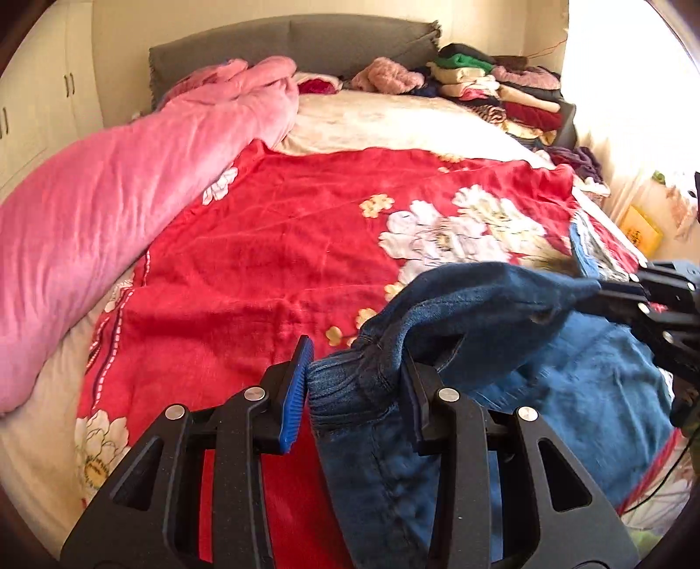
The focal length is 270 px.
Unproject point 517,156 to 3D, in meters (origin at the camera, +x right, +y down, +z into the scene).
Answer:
(0.539, -0.392, 0.674)

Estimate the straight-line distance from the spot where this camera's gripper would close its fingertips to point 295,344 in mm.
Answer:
101

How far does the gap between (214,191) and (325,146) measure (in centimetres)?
31.1

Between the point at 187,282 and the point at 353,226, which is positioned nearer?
the point at 187,282

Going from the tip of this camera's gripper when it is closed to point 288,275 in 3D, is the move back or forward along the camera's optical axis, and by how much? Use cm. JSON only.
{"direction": "forward", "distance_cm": 12.6}

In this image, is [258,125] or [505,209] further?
[258,125]

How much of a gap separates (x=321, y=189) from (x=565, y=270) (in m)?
0.372

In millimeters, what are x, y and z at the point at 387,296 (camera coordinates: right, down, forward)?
(36, 16, 250)

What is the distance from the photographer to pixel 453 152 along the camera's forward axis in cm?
60.8

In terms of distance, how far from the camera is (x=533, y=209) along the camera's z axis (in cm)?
39.1

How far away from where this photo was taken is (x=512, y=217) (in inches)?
14.39

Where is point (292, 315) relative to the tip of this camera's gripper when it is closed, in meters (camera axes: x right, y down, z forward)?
(-0.049, -0.003, 0.101)

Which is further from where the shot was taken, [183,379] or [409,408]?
[183,379]

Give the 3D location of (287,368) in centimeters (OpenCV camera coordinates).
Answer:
(-2.3, 3.3, 9.4)

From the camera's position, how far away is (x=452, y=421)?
6.6 cm

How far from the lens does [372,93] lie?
1283 mm

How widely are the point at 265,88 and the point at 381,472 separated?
1228 millimetres

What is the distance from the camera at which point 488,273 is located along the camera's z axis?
0.107m

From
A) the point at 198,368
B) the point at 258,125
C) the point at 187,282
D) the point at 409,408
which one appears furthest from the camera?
the point at 258,125

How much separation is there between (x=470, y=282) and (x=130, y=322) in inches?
11.36

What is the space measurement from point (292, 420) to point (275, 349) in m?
0.148

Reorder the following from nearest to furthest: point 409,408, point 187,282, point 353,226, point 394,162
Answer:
point 409,408
point 187,282
point 353,226
point 394,162

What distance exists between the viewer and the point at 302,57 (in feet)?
4.341

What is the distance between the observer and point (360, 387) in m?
0.101

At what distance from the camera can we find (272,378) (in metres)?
0.088

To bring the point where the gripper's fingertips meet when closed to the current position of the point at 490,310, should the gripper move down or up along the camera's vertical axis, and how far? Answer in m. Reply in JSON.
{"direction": "up", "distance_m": 0.021}

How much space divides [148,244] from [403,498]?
40.6 centimetres
